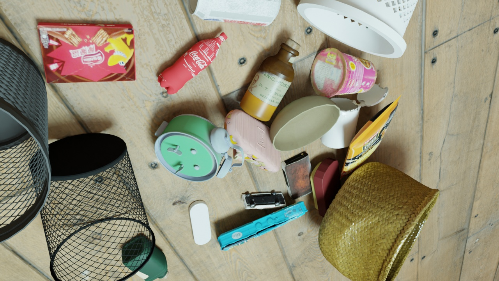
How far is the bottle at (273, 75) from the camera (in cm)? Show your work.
Edge pixels: (295, 41), (252, 117)
Actual size: about 16.6 cm
Size in the image = sqrt((295 - 252)^2 + (117 - 41)^2) = 87 px
Focal length: about 360 px
Depth = focal length * actual size / size in the image = 360 * 16.6 / 87 = 68.7 cm
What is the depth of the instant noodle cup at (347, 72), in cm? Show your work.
Edge pixels: (310, 73), (376, 73)
Actual size: about 13.7 cm
Size in the image = 376 - 310 = 66 px
Depth = focal length * actual size / size in the image = 360 * 13.7 / 66 = 74.7 cm
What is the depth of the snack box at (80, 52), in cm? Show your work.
Edge pixels: (41, 51), (134, 48)
Actual size: about 14.6 cm
Size in the image = sqrt((134 - 41)^2 + (51 - 48)^2) = 93 px
Depth = focal length * actual size / size in the image = 360 * 14.6 / 93 = 56.5 cm
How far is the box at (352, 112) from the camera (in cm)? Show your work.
Edge pixels: (377, 84), (329, 147)
Actual size: about 17.9 cm
Size in the image = sqrt((377 - 329)^2 + (147 - 84)^2) = 79 px
Depth = focal length * actual size / size in the image = 360 * 17.9 / 79 = 81.6 cm
